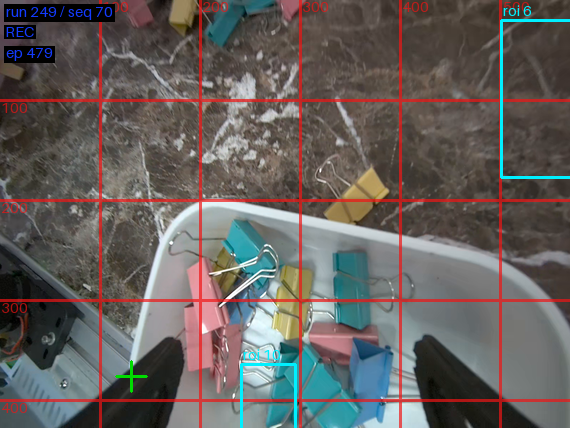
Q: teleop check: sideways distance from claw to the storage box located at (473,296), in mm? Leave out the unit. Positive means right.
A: 122
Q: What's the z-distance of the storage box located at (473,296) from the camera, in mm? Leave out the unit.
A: 165
